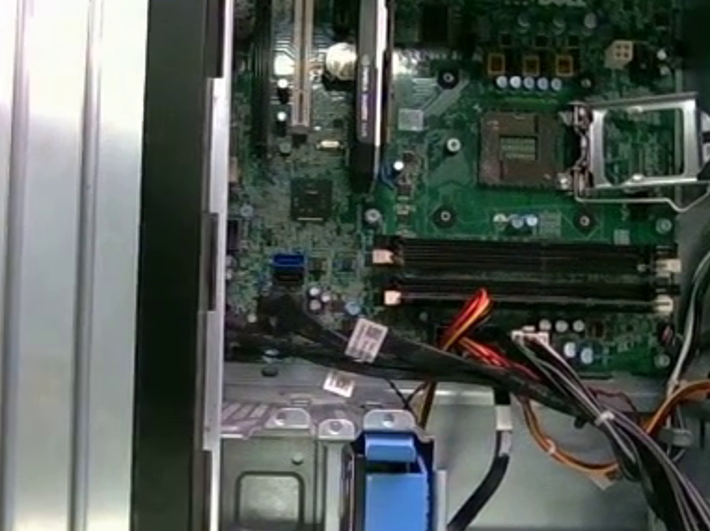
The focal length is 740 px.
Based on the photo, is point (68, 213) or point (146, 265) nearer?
point (146, 265)

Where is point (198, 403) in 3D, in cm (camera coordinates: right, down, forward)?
(-4.9, 4.3, 22.9)

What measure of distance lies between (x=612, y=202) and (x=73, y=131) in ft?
0.968

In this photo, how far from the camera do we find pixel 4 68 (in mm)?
409

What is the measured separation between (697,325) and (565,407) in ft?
0.359

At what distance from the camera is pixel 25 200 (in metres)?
0.402

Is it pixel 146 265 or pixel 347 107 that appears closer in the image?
pixel 146 265

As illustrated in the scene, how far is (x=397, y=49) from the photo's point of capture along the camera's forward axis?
406mm

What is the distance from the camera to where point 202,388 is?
230 millimetres

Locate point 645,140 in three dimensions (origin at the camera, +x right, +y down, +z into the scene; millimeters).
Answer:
(156, -66, 408)

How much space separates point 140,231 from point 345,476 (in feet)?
0.345

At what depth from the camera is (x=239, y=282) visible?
1.267 ft

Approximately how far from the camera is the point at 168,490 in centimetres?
22.3

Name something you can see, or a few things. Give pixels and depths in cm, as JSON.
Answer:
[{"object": "disk", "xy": [397, 511], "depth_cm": 24.3}]

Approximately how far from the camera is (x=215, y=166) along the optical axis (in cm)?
24.1

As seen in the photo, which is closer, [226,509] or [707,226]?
[226,509]

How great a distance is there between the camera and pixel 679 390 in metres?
0.375

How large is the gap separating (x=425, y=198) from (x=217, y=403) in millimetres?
200
